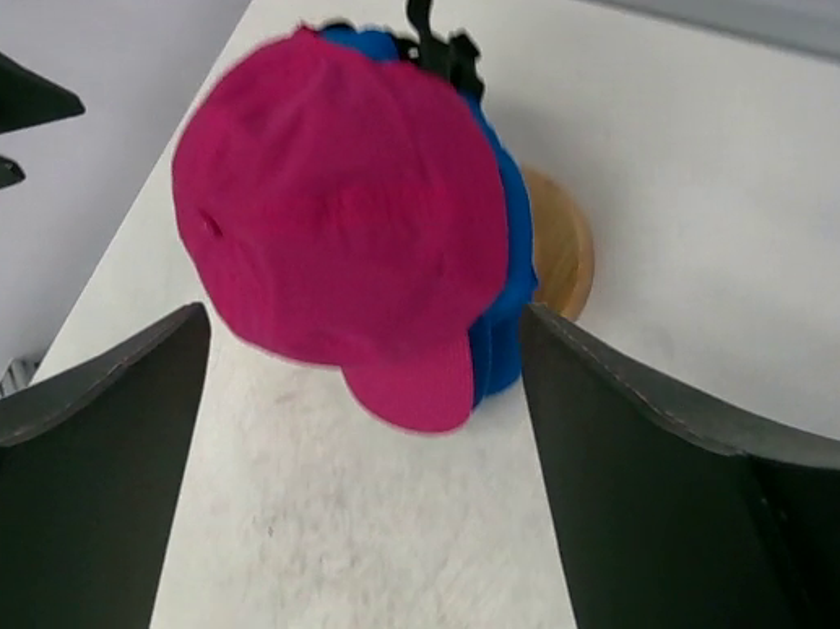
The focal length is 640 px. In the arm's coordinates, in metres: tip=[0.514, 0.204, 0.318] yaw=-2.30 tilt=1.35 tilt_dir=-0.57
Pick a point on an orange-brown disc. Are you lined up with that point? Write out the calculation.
Orange-brown disc: pixel (561, 255)
Where the gripper would land, going straight down: (660, 445)
Gap right in the image ≈ -0.038 m
Gap up in the image ≈ 0.125 m
Image right, in the arm's axes = (cos(yaw), sin(yaw)) = (cos(-2.30), sin(-2.30)) = (-0.666, -0.746)
Image up, in the arm's axes = (-sin(yaw), cos(yaw)) = (0.746, -0.666)
Move = gap right × image right + gap up × image up = -0.038 × (-0.666, -0.746) + 0.125 × (0.746, -0.666) = (0.119, -0.055) m
New position = tip + move = (0.514, 0.204) + (0.119, -0.055) = (0.633, 0.149) m
Length of the move = √(0.119² + (-0.055)²) = 0.131 m
Lined up (within 0.02 m)? 0.131 ≥ 0.02, so no
